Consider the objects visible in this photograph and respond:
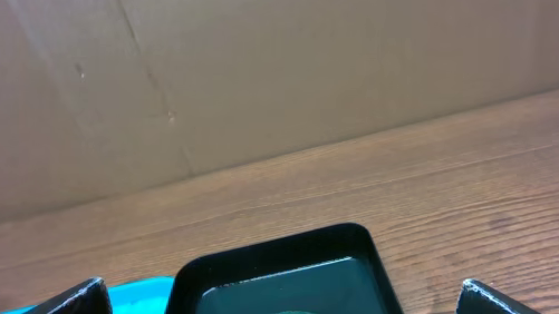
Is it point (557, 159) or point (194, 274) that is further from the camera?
point (557, 159)

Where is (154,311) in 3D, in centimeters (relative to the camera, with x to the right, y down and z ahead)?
(-12.5, 15.5, 35.9)

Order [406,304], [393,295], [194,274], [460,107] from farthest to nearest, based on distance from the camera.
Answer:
1. [460,107]
2. [194,274]
3. [406,304]
4. [393,295]

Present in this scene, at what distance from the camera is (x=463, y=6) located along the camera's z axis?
53.8 centimetres

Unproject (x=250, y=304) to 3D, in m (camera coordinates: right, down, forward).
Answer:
(-0.027, 0.138, 0.333)

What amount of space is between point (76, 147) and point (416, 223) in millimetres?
558

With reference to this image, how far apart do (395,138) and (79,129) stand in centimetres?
52.3

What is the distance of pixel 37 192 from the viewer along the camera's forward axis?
662 millimetres

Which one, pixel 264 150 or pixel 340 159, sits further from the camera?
pixel 264 150

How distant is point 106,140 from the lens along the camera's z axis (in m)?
0.62

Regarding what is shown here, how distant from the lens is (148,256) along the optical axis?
45.7cm

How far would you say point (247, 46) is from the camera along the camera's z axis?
1.818 feet

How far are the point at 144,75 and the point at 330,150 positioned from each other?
32.1cm

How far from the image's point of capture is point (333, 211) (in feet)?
1.45

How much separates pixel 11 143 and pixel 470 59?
774 mm

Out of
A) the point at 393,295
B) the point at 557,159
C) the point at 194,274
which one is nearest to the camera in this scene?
the point at 393,295

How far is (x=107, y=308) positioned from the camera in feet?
0.31

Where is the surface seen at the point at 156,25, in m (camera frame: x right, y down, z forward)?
(-0.180, -0.194, 0.536)

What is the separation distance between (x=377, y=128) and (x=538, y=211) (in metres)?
0.30

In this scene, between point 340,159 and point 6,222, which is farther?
point 6,222

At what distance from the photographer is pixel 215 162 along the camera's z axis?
0.64m

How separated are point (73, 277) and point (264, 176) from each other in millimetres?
297

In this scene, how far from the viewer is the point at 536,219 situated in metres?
0.34
